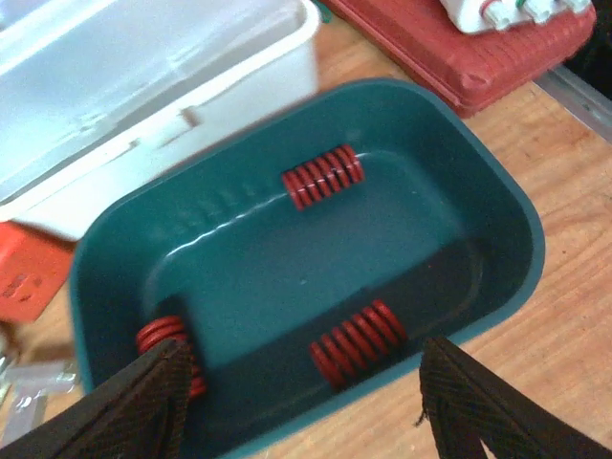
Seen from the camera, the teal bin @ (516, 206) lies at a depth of 19 cm.
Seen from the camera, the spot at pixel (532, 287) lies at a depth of 17 cm.
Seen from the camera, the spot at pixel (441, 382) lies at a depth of 8 cm.
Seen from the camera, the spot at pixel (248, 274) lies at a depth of 26 cm.
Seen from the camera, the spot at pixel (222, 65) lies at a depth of 24 cm.
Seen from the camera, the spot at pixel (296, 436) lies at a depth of 22 cm.
